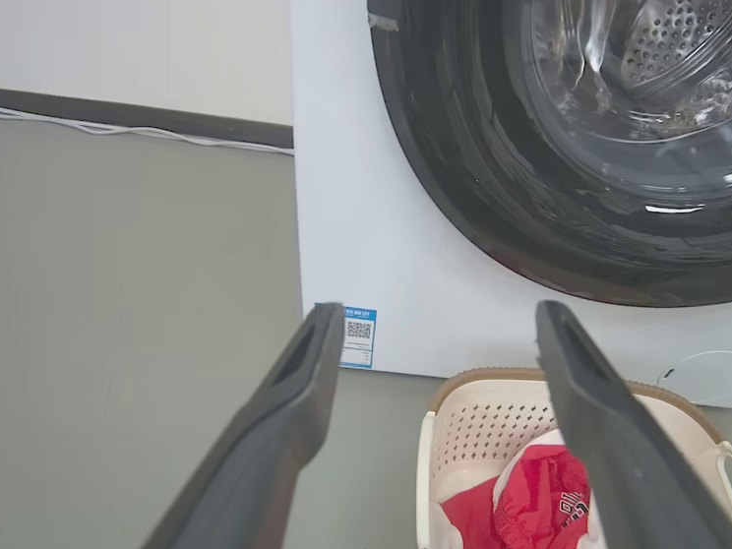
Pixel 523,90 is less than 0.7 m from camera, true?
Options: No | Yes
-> Yes
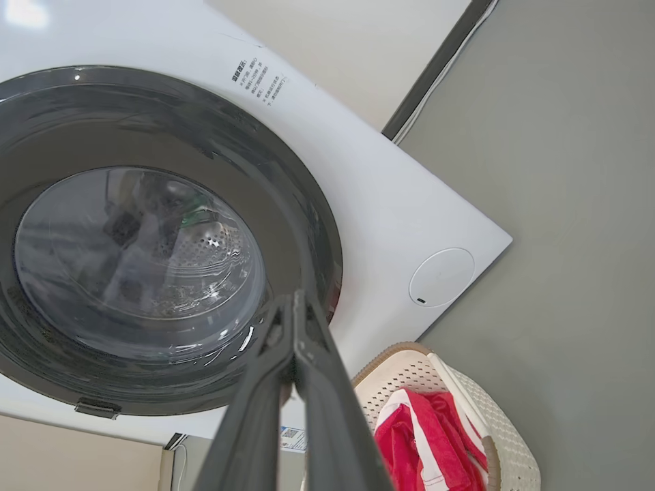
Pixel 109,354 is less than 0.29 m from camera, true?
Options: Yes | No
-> No
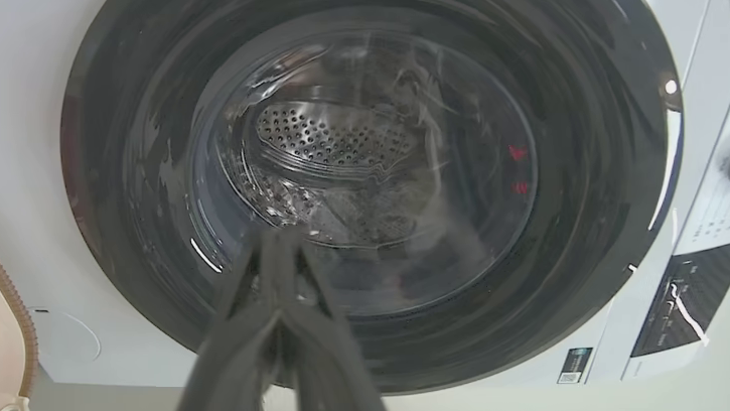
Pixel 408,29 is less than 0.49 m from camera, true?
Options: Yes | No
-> Yes
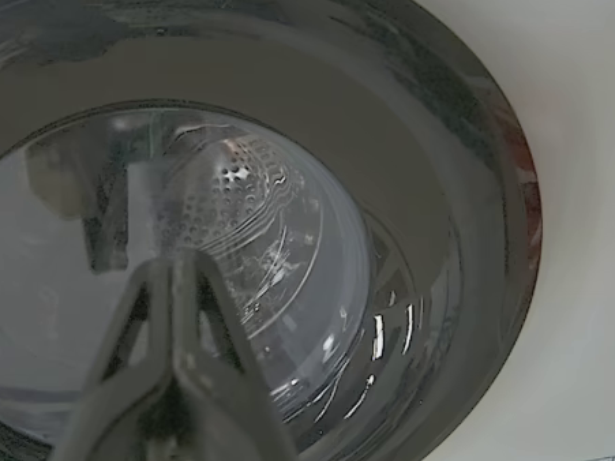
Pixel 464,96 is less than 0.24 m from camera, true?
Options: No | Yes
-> No
